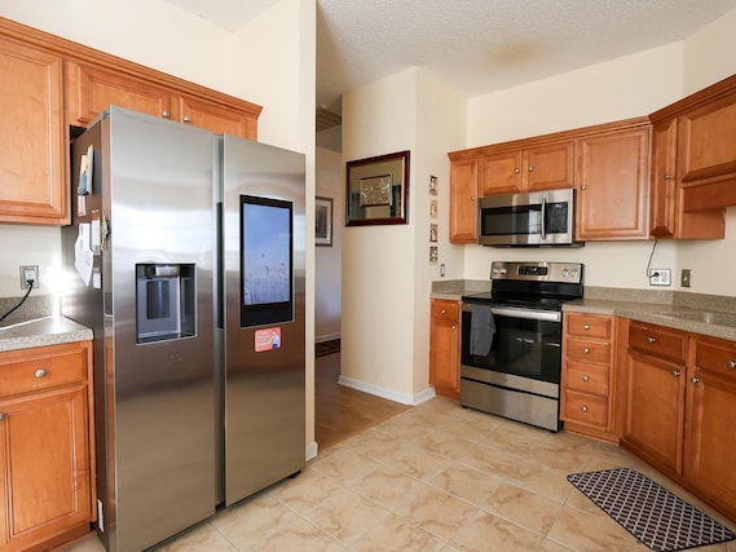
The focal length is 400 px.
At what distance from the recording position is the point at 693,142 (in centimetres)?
235

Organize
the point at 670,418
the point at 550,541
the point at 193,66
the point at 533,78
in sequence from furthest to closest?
1. the point at 533,78
2. the point at 193,66
3. the point at 670,418
4. the point at 550,541

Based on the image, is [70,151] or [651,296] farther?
[651,296]

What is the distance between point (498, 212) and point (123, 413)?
2.99m

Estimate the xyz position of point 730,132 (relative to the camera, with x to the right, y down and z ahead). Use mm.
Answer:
(1942, -770, 2097)

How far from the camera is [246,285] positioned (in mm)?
1924

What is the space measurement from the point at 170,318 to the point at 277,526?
1089mm

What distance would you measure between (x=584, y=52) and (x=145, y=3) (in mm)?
3039

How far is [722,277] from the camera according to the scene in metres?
2.44

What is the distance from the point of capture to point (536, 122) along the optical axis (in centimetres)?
354

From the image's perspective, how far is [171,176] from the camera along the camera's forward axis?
168 cm

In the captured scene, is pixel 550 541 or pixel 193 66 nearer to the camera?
pixel 550 541

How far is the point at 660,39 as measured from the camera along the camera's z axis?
2790 mm

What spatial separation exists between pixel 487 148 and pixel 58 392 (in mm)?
3344

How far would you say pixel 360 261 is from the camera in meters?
3.78

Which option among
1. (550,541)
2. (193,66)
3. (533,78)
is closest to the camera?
(550,541)

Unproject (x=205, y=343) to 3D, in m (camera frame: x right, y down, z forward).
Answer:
(-0.73, 0.30, 1.80)

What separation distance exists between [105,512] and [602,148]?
362 cm

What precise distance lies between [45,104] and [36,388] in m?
1.26

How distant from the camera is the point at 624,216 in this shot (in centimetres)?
283

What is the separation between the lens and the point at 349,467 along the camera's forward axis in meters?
2.39

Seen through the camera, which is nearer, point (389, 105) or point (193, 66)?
point (193, 66)

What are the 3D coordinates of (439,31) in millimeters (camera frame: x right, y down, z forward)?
(501, -1714, 2775)
